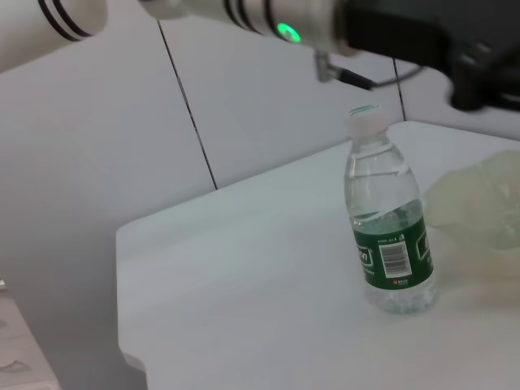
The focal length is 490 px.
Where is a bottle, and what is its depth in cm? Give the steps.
Position in the image: (382, 188)
Edges: (366, 105), (403, 312)
Span in the image = √((403 - 366)² + (312 - 105)²) = 210 px
Actual span ≈ 18.0 cm
Distance = focal length · actual span / span in the image = 490 · 18.0 / 210 = 42.0 cm
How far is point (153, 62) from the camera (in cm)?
84.4
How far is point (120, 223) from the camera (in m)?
0.888
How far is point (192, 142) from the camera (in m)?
0.902
